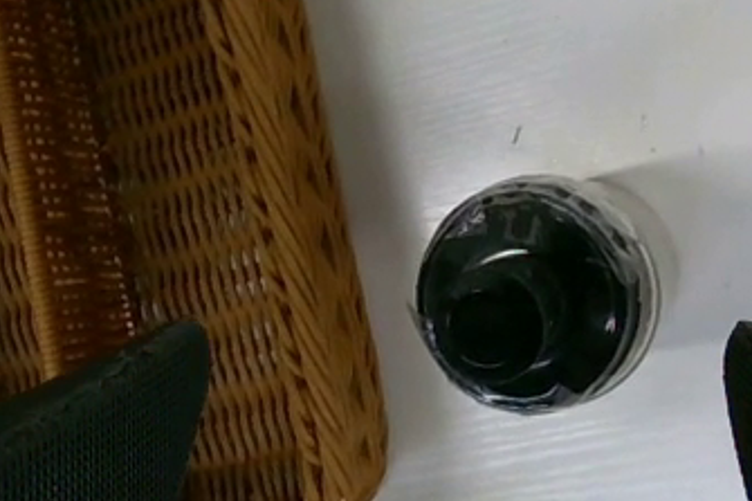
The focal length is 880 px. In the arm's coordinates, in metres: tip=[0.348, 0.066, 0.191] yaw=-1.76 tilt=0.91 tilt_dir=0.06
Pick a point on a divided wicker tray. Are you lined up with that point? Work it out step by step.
Divided wicker tray: at (81, 158)
Where the gripper would land, going straight down: (522, 317)
Error right in the picture ≈ -0.212 m
Error up in the picture ≈ 0.045 m
Picture right, in the arm's axes = (cos(yaw), sin(yaw)) = (cos(-1.76), sin(-1.76)) = (-0.188, -0.982)
Picture up, in the arm's axes = (-sin(yaw), cos(yaw)) = (0.982, -0.188)
Move = error right × picture right + error up × picture up = -0.212 × (-0.188, -0.982) + 0.045 × (0.982, -0.188) = (0.084, 0.200) m
Goal = tip + move = (0.348, 0.066) + (0.084, 0.200) = (0.432, 0.266) m
Distance to move = √(0.084² + 0.200²) = 0.217 m
Lined up (within 0.02 m)? 0.217 ≥ 0.02, so no
